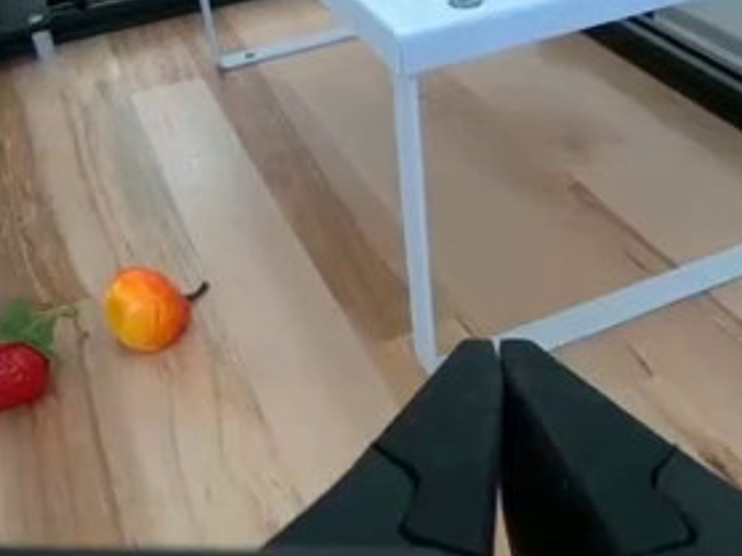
Query: If we want the small orange fruit at (142, 309) and the strawberry at (1, 371) less likely to touch, which way should the strawberry at (1, 371) be nudged sideways in the picture, left or right?
[a] right
[b] left
Result: [b] left
Query: Which image half, right or left, should the arm drop a lid in so it is on the other side from the strawberry at (1, 371)?
[a] left
[b] right
Result: [b] right
